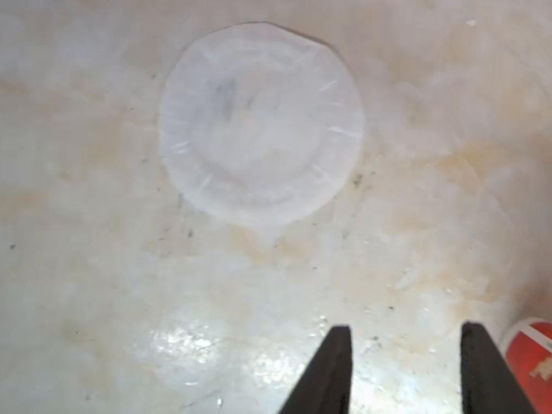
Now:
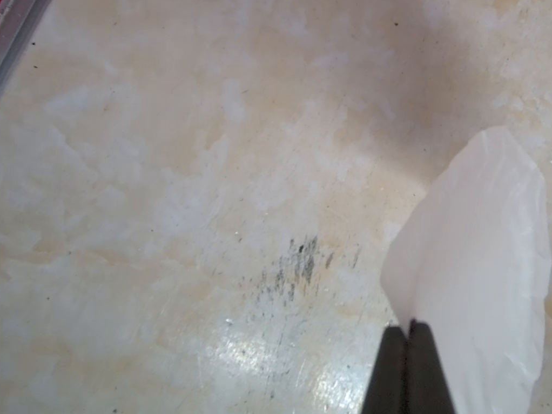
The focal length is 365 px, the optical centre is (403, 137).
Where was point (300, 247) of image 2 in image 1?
[218, 88]
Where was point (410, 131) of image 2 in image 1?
out of view
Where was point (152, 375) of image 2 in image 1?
[56, 210]
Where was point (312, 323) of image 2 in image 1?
[232, 161]
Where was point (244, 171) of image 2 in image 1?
[158, 9]
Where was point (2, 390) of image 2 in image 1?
out of view
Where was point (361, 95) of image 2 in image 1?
out of view
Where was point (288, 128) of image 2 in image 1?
out of view
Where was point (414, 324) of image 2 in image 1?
on the gripper
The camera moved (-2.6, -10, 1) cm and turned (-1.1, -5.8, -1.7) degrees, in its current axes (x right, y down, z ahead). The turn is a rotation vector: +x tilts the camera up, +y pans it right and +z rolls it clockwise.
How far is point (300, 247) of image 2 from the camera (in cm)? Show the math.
Match in image 1: (218, 88)
Lens distortion: small, but non-square pixels can throw off triangulation
Depth ≈ 22.5 cm
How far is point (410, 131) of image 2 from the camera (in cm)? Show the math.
Match in image 1: out of view, so can't triangulate
Depth ≈ 24.0 cm
